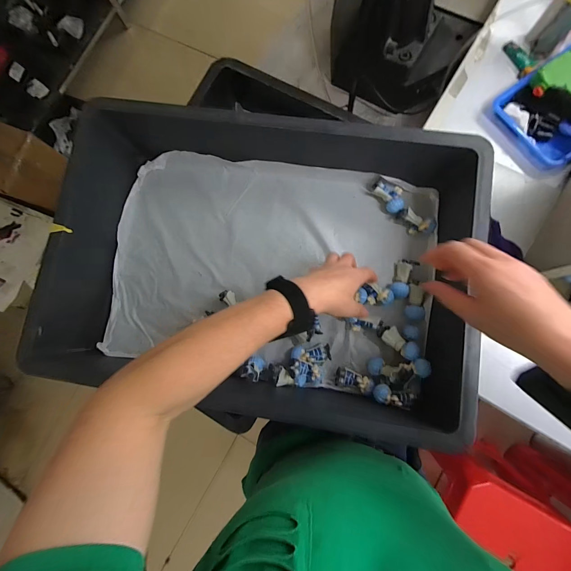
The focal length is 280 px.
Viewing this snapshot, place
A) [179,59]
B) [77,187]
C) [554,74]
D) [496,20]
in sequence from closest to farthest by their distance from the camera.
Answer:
[77,187], [554,74], [496,20], [179,59]

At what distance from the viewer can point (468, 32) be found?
635 millimetres

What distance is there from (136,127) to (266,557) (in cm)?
55.8

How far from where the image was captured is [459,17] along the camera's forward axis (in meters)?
0.65

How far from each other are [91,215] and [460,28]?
2.858 ft

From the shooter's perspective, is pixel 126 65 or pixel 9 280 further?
pixel 126 65

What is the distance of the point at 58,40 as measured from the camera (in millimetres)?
1307

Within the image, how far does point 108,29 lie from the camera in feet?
4.60

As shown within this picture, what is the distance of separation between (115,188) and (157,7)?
1788 mm

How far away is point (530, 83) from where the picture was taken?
20.63 inches

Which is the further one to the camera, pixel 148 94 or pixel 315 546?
pixel 148 94

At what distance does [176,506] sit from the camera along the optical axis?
43.2 cm

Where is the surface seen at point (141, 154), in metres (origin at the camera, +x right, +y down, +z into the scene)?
(-0.259, -0.236, 0.506)

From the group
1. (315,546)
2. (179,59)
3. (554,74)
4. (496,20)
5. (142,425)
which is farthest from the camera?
(179,59)

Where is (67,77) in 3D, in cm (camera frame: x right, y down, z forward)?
(-104.4, -99.7, 134.9)

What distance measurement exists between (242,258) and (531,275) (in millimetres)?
368

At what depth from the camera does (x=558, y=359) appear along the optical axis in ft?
0.71

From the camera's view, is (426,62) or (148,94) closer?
(426,62)

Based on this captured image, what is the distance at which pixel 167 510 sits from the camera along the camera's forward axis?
421mm

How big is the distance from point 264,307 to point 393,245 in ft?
0.97

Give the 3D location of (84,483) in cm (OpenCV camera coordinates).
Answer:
(-12.8, 12.7, 18.0)

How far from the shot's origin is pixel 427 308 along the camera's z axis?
1.447ft

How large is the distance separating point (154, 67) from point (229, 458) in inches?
71.57
